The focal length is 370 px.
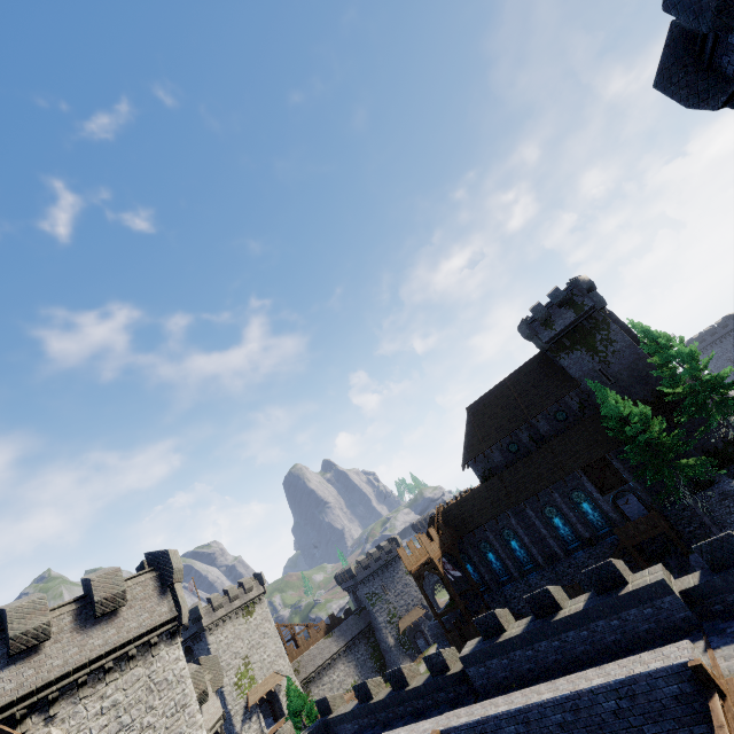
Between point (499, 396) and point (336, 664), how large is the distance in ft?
162

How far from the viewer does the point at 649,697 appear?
10.7 meters

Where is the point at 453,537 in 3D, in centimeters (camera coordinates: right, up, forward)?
(910, -1790, 3856)

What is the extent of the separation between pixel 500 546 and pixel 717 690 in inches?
1160

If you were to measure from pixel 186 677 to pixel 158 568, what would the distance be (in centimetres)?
550

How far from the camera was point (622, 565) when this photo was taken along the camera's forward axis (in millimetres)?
15227

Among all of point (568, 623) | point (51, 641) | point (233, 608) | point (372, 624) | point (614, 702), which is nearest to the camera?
point (614, 702)

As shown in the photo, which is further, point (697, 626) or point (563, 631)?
point (563, 631)

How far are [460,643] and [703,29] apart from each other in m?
40.1

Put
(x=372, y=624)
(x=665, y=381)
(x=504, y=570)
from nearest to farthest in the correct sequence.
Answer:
(x=665, y=381)
(x=504, y=570)
(x=372, y=624)

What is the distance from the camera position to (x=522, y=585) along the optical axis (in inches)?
1410

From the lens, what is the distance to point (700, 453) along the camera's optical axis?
3123cm

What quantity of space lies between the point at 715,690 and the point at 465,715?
8.65 metres

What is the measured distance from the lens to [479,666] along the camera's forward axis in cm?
1716

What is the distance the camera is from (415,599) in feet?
214

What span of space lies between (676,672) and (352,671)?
6224cm

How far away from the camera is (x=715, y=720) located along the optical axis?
8.99m

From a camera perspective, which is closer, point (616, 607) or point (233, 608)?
point (616, 607)

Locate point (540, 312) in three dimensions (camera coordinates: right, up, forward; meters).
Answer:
(17.87, 5.60, 37.75)

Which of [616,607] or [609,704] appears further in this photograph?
[616,607]

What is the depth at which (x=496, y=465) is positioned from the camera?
41.0 metres

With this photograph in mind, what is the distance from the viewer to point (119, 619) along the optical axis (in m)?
18.2

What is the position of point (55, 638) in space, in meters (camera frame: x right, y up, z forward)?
(-13.89, -12.10, 16.38)
